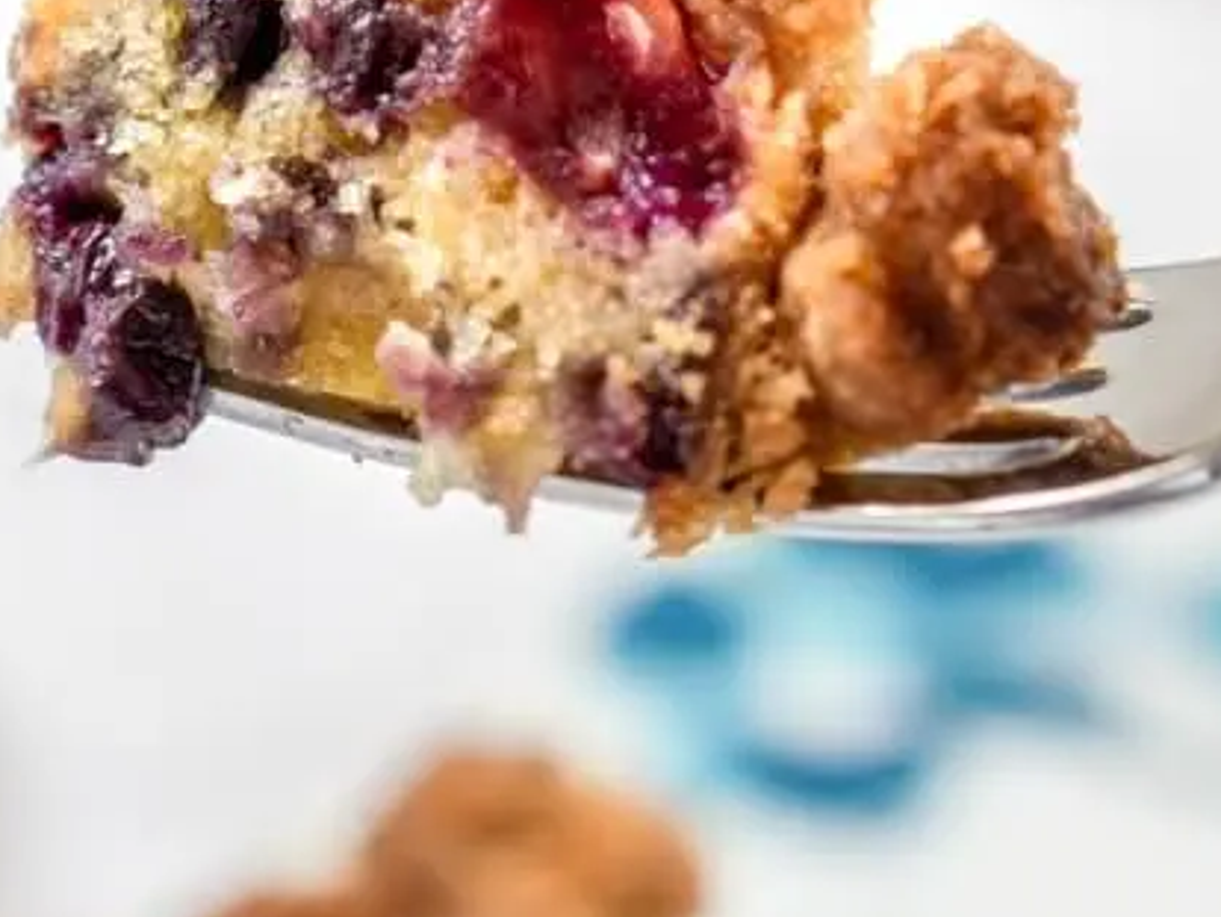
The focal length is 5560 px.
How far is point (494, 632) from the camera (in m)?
0.36
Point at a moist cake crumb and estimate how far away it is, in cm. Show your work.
Position in the image: (514, 128)
Edge pixels: (28, 4), (1116, 278)
Apparent size = √((1116 - 28)² + (278 - 4)²) = 1122 px
Actual size ≈ 4.7 cm
Distance from the camera = focal length × actual size / apparent size = 5560 × 4.7 / 1122 = 23.3 cm
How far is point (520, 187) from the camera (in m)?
0.23
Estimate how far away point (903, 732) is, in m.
0.35
